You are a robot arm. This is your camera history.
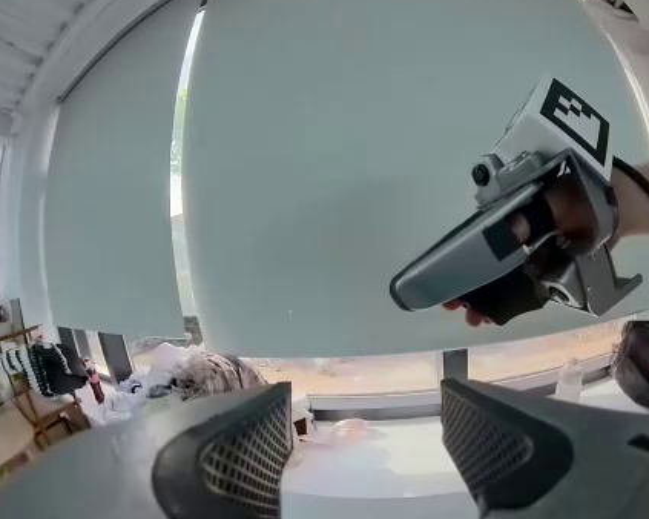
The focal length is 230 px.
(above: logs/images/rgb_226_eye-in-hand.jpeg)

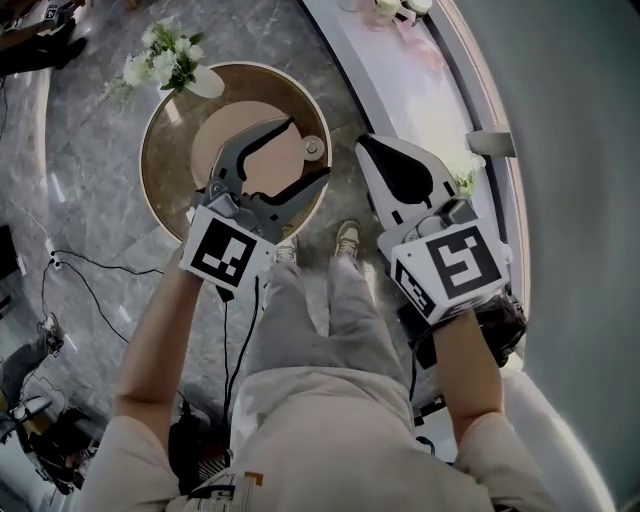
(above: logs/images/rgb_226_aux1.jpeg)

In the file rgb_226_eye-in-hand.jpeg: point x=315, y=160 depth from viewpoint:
61.7 cm
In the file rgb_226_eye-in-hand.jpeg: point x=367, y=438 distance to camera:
59.5 cm
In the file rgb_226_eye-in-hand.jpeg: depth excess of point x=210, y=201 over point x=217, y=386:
11.6 cm
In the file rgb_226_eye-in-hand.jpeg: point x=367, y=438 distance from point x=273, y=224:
70.2 cm
